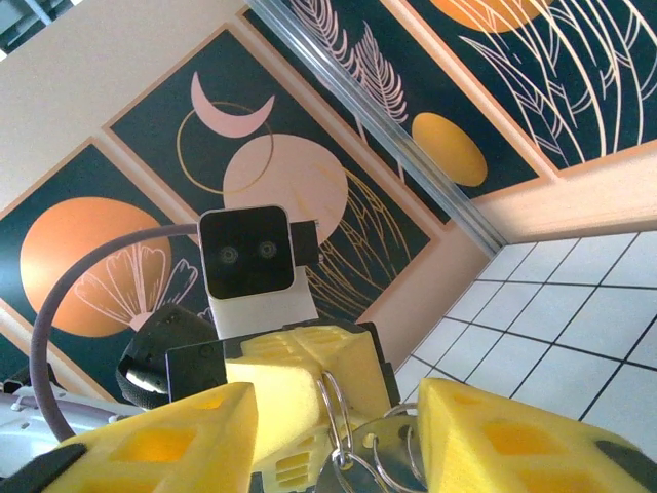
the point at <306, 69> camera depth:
33 in
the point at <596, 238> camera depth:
24 in
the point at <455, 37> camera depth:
22 in
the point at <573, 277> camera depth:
23 in
